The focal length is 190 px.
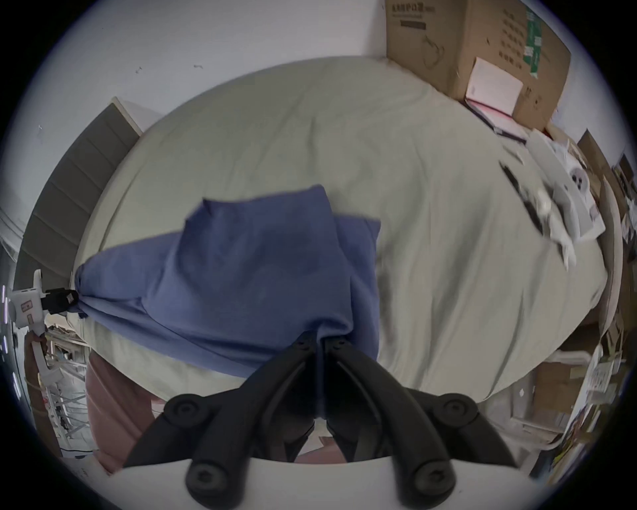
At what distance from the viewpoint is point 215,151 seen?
289 millimetres

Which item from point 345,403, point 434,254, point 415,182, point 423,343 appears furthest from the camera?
point 415,182

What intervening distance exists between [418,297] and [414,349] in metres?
0.047

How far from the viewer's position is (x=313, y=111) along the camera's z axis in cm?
29.4

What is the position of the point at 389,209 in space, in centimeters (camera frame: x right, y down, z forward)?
(7.7, -5.0, 19.2)

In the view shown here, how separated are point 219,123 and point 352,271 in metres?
0.474

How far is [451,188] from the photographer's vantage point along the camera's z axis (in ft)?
0.634

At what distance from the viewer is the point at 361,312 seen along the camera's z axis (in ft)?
0.432

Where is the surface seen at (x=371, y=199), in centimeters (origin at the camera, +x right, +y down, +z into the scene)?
(5.9, -6.3, 19.9)

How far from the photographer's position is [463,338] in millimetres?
131

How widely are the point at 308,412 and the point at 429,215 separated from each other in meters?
0.208

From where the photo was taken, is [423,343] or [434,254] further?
[434,254]

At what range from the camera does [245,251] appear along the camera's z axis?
174 millimetres

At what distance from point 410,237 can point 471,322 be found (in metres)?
0.107

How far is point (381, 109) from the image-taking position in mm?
275

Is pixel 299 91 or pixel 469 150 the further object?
pixel 299 91

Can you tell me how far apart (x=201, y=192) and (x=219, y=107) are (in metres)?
0.409

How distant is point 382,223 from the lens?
0.612 ft

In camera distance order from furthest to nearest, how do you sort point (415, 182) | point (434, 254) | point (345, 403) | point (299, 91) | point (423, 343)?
point (299, 91) → point (415, 182) → point (434, 254) → point (423, 343) → point (345, 403)

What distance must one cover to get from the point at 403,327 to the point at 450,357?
5.7 centimetres

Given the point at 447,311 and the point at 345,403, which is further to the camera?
the point at 447,311

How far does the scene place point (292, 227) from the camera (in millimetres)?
173

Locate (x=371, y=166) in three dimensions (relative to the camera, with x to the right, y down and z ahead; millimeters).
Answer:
(68, -113, 218)
